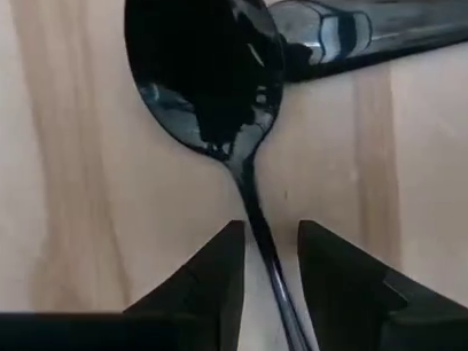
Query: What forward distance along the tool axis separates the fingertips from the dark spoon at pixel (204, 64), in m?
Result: 0.008m
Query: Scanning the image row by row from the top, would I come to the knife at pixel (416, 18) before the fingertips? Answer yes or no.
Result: Yes
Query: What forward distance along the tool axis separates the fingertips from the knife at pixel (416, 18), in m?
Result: 0.012m
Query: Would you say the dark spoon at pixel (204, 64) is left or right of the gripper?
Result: Left
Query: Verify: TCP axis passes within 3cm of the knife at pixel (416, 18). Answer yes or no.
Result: No
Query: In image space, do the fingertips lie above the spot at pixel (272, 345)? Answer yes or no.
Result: Yes
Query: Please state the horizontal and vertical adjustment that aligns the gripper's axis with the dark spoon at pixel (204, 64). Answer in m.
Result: Left by 0.018m, up by 0.047m
